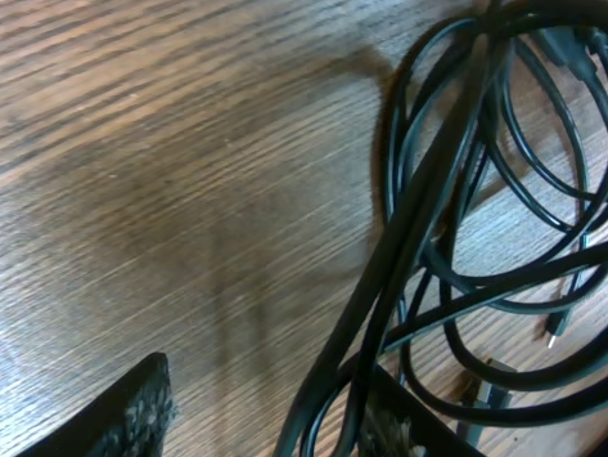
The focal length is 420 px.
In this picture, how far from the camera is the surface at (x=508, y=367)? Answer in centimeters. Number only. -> 22.6
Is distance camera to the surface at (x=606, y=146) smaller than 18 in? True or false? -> true
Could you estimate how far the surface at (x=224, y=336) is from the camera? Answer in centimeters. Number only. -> 13.1
